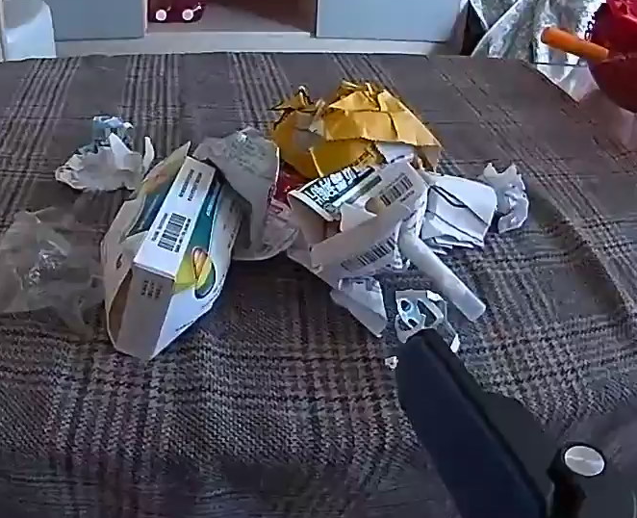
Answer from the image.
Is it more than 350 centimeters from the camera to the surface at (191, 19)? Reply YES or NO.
NO

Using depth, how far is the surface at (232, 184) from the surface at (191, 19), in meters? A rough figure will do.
1.48 meters

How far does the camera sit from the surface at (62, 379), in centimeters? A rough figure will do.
29 centimeters

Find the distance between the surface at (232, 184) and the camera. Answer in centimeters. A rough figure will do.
36 centimeters

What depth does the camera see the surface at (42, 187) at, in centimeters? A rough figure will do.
42 centimeters

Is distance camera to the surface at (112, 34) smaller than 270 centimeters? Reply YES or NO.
YES

